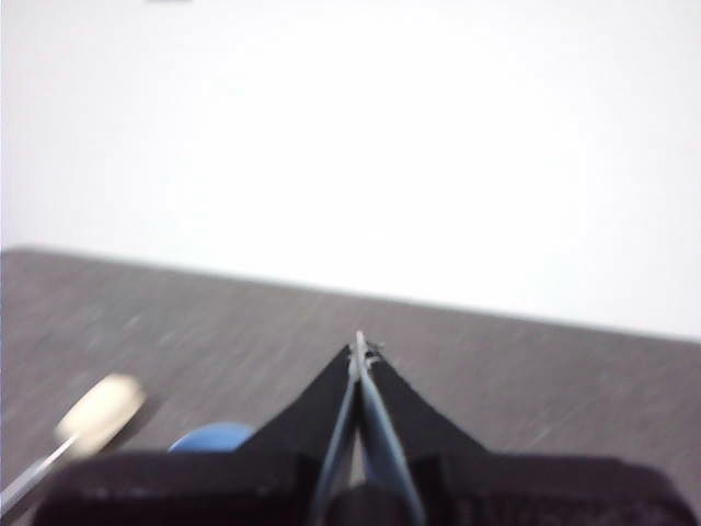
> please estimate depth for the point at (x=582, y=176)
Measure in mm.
715
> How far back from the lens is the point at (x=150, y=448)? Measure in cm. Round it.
54
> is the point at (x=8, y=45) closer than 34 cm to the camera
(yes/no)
No
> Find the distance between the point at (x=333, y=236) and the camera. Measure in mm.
842
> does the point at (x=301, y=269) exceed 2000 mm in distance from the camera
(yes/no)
No
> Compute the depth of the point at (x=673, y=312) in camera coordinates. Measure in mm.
767
